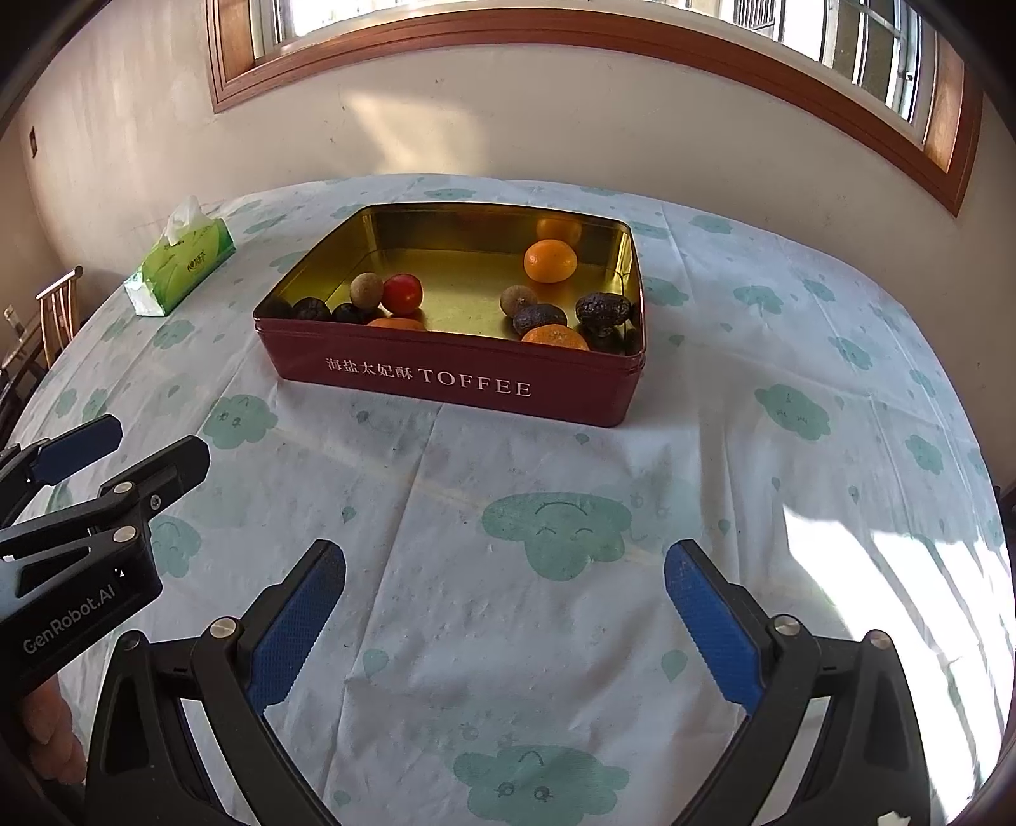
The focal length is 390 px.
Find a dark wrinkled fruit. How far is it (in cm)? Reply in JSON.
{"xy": [534, 316], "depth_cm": 22.6}
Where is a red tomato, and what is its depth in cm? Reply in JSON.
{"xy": [404, 291], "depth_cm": 25.4}
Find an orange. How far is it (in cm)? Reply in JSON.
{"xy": [548, 262], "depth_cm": 27.6}
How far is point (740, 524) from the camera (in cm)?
17.5
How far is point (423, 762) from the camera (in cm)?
11.3
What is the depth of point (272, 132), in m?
0.53
